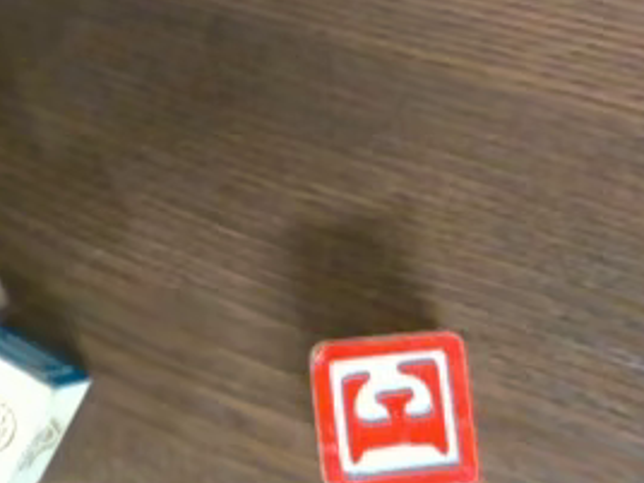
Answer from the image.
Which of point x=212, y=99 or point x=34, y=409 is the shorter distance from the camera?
point x=34, y=409

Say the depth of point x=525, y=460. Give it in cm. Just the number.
18.4

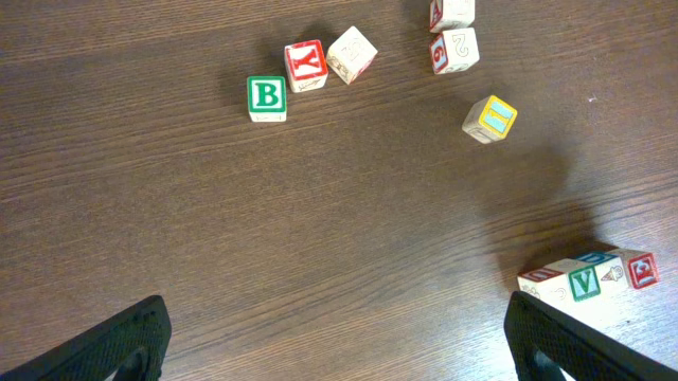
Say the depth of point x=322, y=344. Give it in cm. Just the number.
30.6

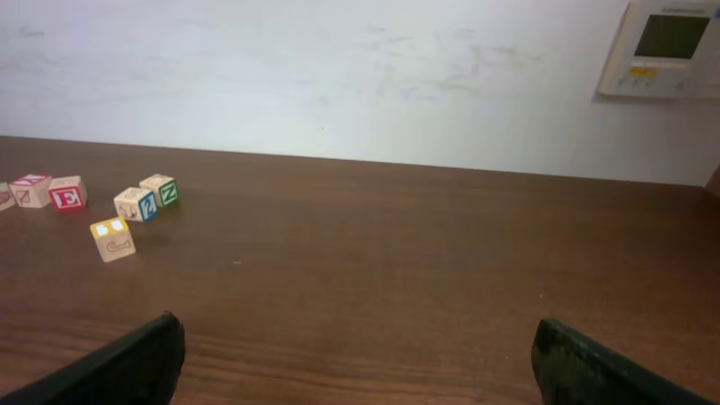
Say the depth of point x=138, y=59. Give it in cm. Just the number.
56.5

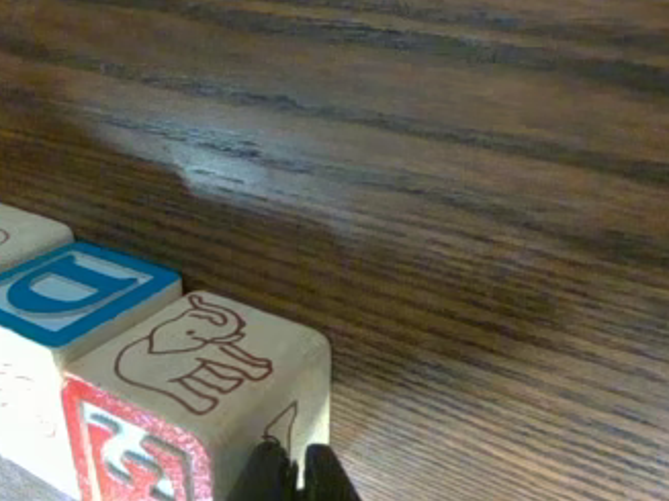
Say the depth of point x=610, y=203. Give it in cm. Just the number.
7.8

